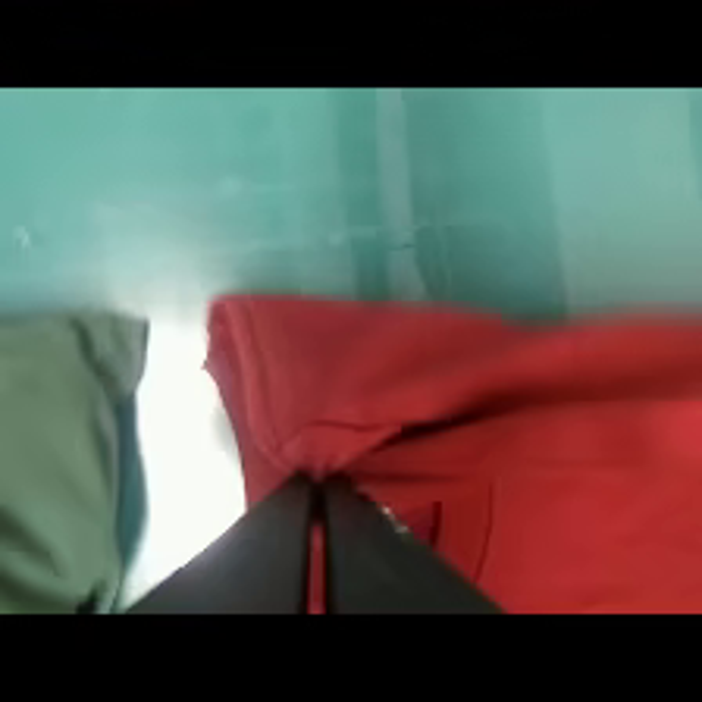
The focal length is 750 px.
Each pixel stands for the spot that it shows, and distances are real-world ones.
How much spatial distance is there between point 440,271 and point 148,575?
7.17 inches

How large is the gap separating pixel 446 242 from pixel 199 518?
0.529ft

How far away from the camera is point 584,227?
332 mm

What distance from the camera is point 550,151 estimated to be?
1.093 ft

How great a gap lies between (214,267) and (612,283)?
17.5 centimetres

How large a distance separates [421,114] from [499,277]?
80 millimetres

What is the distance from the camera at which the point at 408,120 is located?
0.331m

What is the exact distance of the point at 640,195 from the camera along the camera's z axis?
0.333 meters

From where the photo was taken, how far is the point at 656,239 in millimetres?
333

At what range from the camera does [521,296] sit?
13.02 inches

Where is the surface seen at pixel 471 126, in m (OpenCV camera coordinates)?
(0.064, -0.104, 0.332)

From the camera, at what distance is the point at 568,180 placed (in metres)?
0.333

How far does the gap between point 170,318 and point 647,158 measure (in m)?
0.222

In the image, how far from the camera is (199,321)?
325 mm

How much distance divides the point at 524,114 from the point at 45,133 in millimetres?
209

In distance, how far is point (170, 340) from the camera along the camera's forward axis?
324mm

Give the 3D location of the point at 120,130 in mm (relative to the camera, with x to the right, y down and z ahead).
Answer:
(-89, -101, 325)

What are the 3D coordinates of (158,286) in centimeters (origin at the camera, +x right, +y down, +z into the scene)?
(-7.3, -3.3, 32.5)
